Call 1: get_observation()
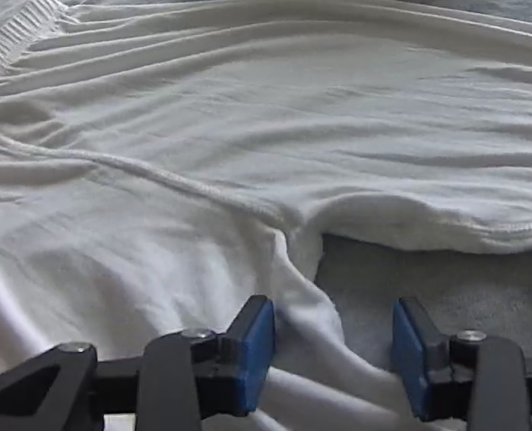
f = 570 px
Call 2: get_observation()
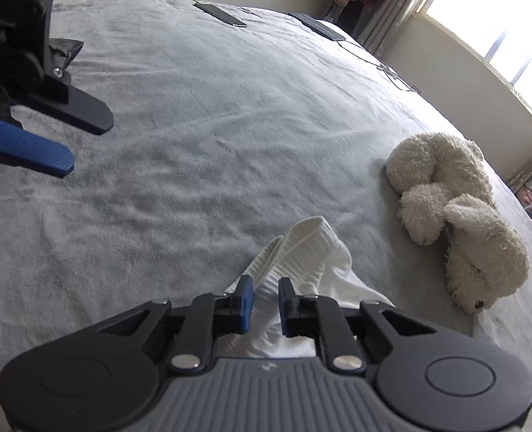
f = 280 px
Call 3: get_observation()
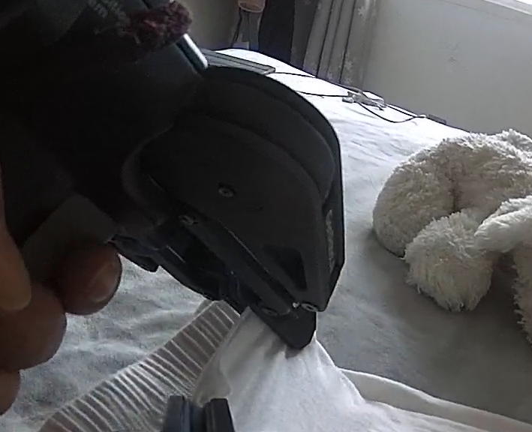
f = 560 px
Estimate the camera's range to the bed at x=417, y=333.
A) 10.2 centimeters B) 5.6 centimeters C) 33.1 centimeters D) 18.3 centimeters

C)

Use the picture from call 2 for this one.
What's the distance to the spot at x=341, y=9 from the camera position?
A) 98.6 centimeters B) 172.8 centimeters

B)

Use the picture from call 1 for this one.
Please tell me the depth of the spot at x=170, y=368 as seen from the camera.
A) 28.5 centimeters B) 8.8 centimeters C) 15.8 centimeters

B)

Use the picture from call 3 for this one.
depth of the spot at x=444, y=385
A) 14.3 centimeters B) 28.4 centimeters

B)

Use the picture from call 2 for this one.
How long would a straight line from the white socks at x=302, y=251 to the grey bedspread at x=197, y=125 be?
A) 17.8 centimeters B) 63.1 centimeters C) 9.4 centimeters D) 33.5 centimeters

A)

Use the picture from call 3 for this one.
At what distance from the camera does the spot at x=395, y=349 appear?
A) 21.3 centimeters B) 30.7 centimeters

B)

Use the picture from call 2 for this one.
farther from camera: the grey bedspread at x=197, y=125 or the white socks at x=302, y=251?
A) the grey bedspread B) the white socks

A)

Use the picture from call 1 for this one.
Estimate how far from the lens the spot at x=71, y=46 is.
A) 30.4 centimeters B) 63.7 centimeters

A)

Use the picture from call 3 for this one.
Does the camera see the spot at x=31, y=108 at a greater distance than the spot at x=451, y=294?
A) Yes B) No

B)

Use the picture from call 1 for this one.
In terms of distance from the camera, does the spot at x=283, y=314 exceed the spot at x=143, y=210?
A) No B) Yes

A)

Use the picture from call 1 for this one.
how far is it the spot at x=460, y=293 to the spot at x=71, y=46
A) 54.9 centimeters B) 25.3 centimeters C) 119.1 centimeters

B)

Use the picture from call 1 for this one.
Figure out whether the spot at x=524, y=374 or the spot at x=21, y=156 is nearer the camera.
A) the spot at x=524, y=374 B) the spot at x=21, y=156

A)

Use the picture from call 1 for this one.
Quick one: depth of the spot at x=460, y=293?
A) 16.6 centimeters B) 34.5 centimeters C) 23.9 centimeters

A)

